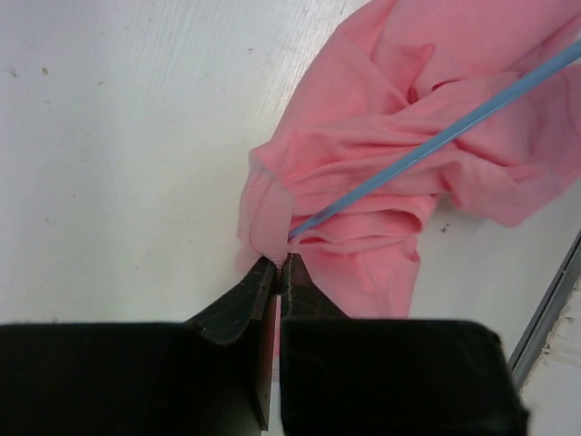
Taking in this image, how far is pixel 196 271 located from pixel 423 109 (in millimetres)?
230

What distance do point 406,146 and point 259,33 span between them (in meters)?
0.153

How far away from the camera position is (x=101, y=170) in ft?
1.014

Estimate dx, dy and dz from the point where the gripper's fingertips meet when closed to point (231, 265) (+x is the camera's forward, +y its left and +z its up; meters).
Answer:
(0.174, 0.048, -0.025)

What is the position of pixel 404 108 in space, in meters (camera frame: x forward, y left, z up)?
(0.261, -0.084, 0.082)

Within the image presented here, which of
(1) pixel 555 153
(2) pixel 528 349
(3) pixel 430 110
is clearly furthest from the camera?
(2) pixel 528 349

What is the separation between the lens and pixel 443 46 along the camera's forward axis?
261mm

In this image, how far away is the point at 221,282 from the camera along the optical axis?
0.326 metres

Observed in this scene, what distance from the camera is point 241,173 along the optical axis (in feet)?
1.011

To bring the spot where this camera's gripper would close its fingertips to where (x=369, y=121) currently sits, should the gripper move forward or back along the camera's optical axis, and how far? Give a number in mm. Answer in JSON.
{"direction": "forward", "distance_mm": 90}

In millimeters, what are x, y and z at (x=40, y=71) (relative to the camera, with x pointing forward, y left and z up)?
(295, 208, 123)

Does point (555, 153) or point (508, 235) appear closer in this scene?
point (555, 153)

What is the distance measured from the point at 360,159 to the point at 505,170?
0.317 feet

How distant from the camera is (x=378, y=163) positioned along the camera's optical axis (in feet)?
0.777

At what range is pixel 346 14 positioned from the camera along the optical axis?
11.15 inches

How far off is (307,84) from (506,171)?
6.12 inches

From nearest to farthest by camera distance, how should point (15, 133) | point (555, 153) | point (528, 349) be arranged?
point (555, 153), point (15, 133), point (528, 349)

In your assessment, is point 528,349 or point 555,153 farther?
point 528,349

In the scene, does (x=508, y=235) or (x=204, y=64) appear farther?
(x=508, y=235)

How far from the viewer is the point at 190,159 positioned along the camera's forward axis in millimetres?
307

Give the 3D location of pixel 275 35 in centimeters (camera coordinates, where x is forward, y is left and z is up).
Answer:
(28.7, 1.2, 14.9)

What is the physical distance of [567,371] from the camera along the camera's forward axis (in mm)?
334

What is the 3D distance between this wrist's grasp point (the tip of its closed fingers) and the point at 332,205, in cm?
10.2

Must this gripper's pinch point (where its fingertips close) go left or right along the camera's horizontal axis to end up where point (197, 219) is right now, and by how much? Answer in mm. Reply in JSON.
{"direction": "left", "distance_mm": 77}

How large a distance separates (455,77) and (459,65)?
0.014 metres

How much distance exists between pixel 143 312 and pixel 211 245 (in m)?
0.094

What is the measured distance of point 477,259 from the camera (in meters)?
0.320
